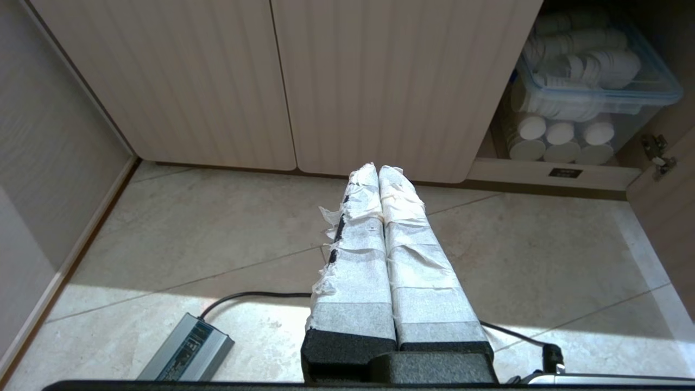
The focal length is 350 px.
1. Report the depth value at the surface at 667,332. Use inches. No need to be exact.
I'd estimate 29 inches.
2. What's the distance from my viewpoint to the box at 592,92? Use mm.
Roughly 721 millimeters.
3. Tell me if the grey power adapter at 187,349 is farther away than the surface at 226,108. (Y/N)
N
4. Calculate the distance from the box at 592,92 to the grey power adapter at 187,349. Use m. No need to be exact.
It comes to 0.94 meters.
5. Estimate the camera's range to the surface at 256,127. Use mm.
806 millimeters, roughly.
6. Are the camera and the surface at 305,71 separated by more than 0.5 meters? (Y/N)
Y
